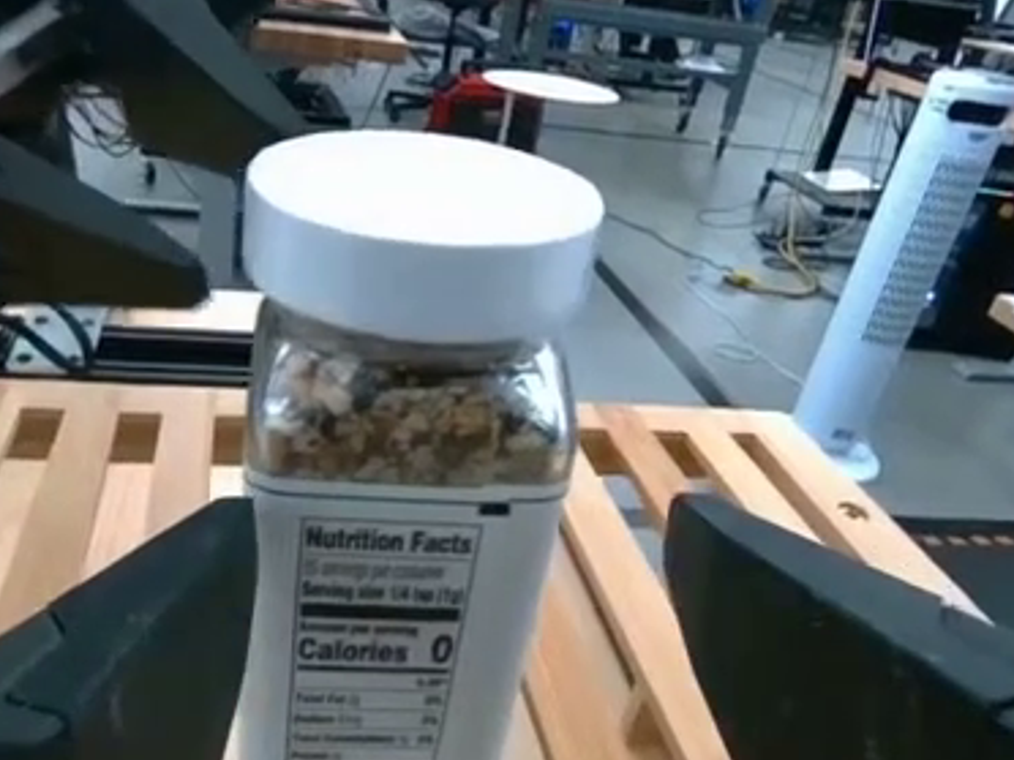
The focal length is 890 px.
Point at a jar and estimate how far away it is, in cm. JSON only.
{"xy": [418, 232], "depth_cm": 9.4}
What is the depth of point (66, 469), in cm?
21.2
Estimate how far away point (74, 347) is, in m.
0.570
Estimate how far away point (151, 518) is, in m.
0.198
